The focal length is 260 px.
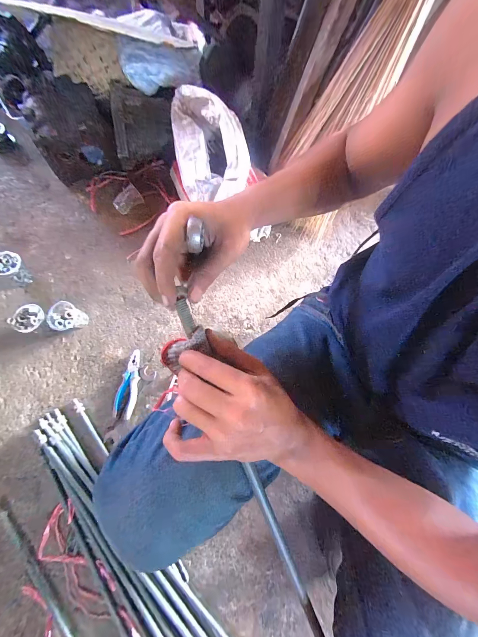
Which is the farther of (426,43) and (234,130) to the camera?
(234,130)

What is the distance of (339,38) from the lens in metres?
0.645

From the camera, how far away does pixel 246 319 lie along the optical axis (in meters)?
0.770

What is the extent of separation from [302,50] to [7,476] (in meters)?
1.436

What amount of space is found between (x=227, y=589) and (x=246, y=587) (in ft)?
0.144

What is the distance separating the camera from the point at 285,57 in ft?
2.599

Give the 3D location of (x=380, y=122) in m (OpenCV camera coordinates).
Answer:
(0.144, -0.200, 0.268)

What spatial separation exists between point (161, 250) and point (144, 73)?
101.9 cm

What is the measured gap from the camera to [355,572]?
311 mm

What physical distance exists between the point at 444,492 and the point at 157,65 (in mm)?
1282

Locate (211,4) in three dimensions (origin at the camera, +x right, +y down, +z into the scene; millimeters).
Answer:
(-139, -1548, 1300)

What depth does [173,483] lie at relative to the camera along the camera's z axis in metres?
0.227

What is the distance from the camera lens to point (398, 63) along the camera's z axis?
1.971 feet

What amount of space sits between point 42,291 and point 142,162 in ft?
1.822

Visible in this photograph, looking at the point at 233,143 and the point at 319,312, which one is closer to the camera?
the point at 319,312

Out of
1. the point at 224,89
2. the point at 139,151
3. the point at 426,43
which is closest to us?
the point at 426,43

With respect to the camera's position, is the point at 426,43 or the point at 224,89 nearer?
the point at 426,43

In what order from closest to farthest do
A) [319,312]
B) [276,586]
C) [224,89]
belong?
[319,312] < [276,586] < [224,89]

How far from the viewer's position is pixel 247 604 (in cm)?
55.0

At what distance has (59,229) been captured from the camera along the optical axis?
83.4 cm

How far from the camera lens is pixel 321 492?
0.784ft

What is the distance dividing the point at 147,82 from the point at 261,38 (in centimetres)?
49.7

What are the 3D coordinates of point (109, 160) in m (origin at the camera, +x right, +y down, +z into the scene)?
(-0.436, -0.529, 0.868)
